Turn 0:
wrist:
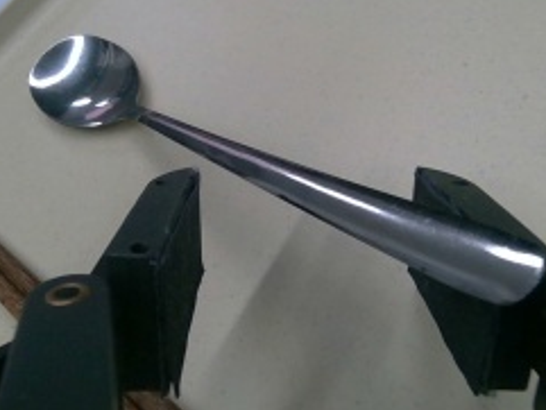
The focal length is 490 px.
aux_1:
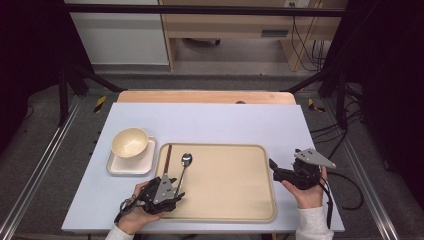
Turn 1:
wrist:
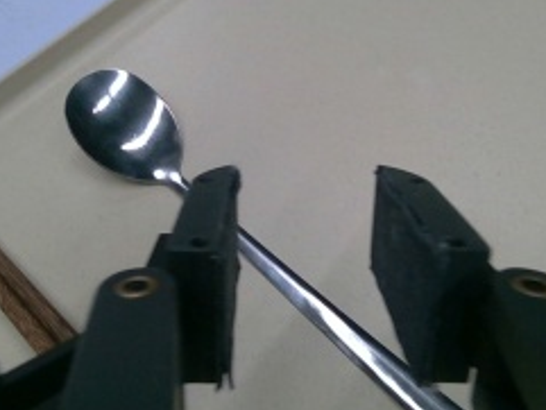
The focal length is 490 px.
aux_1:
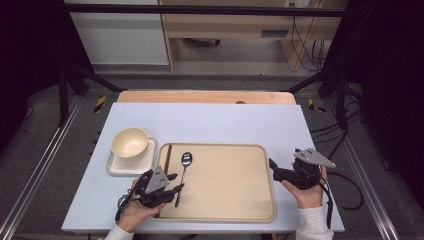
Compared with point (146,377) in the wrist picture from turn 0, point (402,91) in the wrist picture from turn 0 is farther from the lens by 2.9 inches.
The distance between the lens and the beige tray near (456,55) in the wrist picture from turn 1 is 7.9 inches.
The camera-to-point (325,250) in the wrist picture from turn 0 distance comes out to 5.2 inches.
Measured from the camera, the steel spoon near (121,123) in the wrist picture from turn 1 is 7.2 inches away.
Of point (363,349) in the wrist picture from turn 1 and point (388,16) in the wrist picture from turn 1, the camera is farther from point (388,16) in the wrist picture from turn 1.
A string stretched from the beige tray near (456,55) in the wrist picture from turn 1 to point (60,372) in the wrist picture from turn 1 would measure 7.5 inches.
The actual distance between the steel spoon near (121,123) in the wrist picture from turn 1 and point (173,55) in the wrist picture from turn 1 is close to 2.1 inches.
